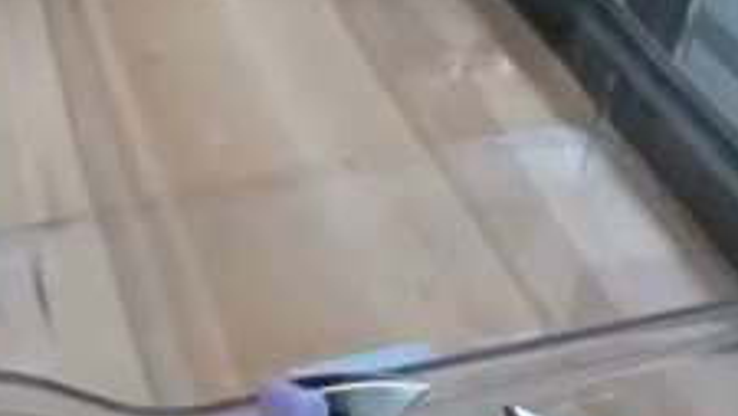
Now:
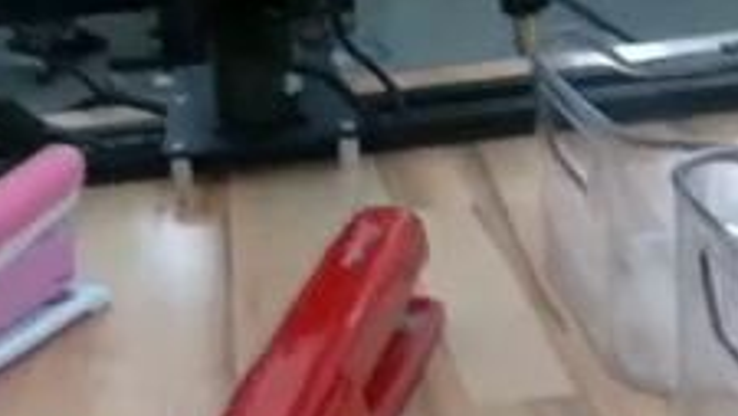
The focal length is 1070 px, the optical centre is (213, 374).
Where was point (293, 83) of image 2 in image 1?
out of view
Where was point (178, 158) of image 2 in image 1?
out of view
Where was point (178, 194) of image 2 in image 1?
out of view
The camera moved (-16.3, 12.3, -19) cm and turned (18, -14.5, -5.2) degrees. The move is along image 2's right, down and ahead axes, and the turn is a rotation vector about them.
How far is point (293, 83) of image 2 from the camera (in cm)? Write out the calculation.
Same point in image 1: out of view, so can't triangulate
Depth by eye ≈ 68.9 cm
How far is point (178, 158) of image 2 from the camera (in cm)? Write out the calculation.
Same point in image 1: out of view, so can't triangulate
Depth by eye ≈ 66.9 cm
